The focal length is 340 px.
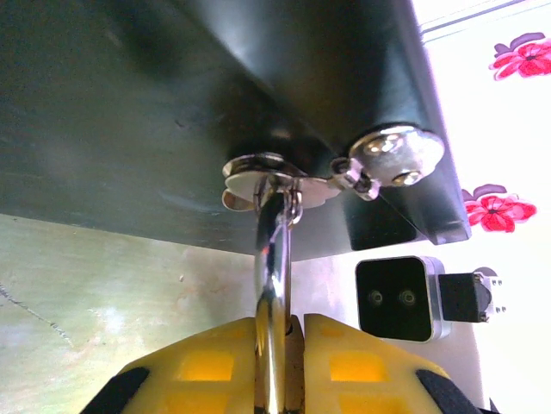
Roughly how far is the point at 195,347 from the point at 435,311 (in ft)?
0.434

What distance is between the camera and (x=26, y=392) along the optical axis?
9.1cm

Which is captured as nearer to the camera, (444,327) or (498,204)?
(444,327)

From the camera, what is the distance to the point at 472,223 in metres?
0.583

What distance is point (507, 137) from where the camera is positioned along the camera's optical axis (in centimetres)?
58.0

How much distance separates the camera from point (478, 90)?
0.619m

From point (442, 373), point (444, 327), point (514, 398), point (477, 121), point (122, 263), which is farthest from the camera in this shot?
point (477, 121)

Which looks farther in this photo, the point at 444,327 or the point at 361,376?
the point at 444,327

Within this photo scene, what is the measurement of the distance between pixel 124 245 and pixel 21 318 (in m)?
0.037

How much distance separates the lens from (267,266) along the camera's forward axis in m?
0.066

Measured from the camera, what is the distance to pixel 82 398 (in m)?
0.103

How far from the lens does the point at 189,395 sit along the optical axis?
57mm

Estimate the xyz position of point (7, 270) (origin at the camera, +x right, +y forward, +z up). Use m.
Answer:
(-0.072, 0.090, -0.017)

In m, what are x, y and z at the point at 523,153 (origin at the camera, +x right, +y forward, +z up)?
(0.419, 0.564, 0.090)

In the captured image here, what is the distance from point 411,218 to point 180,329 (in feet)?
0.333

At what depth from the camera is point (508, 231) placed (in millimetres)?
554

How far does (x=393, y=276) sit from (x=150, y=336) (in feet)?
0.396

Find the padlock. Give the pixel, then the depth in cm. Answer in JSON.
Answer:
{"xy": [274, 358], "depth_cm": 6.6}
